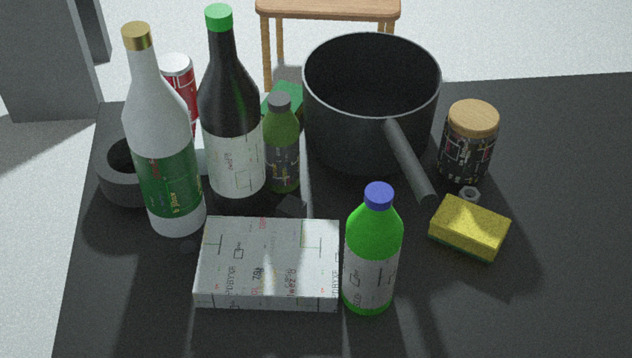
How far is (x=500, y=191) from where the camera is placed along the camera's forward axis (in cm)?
91.5

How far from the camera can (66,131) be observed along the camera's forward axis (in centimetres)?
219.5

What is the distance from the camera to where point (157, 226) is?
0.84m

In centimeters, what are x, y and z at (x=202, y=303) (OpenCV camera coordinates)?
(-13.7, 15.0, 77.4)

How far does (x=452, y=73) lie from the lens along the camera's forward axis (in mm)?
2435

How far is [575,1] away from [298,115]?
2229mm

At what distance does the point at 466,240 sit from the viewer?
820mm

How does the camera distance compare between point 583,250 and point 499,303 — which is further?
point 583,250

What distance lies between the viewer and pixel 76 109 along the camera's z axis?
219.9 cm

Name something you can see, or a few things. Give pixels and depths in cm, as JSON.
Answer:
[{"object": "jar", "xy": [468, 141], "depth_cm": 85.9}, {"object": "bottle", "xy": [372, 251], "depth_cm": 68.1}]

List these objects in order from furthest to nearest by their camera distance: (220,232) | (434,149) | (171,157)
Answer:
(434,149) → (220,232) → (171,157)

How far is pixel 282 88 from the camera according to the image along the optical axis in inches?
40.41

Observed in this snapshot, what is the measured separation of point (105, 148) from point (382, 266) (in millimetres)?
438

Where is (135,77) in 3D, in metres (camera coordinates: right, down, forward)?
(-0.194, -0.109, 0.686)

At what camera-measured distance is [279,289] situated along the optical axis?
762 mm

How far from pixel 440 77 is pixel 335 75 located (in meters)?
0.19

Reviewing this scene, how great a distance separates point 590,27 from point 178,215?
2.35 meters

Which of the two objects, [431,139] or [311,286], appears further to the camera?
[431,139]
